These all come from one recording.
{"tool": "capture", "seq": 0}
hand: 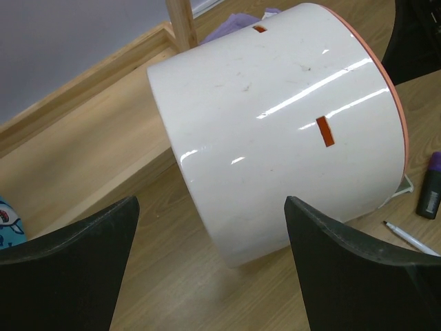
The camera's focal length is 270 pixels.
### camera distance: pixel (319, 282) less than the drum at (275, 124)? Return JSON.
{"result": true}

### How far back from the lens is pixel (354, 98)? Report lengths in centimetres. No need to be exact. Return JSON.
{"result_cm": 20}

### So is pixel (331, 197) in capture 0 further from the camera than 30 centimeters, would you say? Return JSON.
{"result": false}

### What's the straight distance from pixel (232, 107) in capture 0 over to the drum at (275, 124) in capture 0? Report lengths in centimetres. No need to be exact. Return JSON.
{"result_cm": 3}

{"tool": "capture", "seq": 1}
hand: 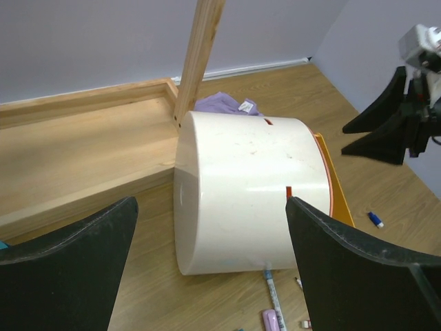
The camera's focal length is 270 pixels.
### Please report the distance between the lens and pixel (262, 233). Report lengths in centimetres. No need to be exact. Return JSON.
{"result_cm": 32}

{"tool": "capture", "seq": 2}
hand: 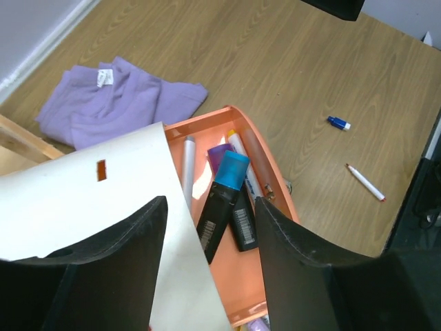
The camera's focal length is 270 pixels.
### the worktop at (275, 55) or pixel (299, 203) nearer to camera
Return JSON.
{"result": "pixel (299, 203)"}

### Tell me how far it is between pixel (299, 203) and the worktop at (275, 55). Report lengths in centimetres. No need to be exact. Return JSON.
{"result_cm": 30}

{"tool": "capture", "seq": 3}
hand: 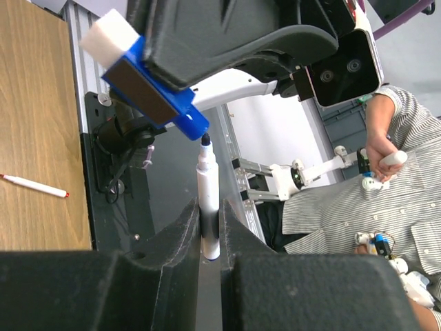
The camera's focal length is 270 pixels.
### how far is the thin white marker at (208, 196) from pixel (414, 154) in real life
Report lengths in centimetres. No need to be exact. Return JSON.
{"result_cm": 98}

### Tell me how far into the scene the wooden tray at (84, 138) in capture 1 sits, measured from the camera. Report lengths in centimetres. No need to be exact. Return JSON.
{"result_cm": 55}

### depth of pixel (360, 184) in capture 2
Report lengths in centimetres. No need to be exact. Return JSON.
{"result_cm": 47}

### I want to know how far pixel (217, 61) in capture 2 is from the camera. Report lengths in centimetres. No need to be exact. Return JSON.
{"result_cm": 53}

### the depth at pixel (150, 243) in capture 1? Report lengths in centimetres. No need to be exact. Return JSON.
{"result_cm": 48}

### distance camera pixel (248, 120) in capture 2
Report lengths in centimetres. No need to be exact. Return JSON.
{"result_cm": 24}

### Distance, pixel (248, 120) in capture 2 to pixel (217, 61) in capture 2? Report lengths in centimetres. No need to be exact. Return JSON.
{"result_cm": 33}

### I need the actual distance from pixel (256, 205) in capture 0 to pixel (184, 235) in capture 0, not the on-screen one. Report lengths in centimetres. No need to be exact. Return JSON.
{"result_cm": 24}

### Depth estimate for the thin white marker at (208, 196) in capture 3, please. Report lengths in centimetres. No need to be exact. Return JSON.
{"result_cm": 12}

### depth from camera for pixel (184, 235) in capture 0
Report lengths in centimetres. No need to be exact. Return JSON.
{"result_cm": 42}

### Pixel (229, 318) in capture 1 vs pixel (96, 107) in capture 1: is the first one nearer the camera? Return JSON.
{"result": true}

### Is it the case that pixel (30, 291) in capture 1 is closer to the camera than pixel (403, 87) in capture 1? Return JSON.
{"result": true}

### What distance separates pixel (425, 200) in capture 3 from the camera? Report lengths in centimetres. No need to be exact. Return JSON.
{"result_cm": 83}

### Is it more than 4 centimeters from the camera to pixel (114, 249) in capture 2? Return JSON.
{"result": true}

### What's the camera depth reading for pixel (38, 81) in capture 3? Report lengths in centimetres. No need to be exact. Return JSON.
{"result_cm": 44}

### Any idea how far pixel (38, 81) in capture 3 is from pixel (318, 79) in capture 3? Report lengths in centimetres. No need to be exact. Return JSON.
{"result_cm": 45}

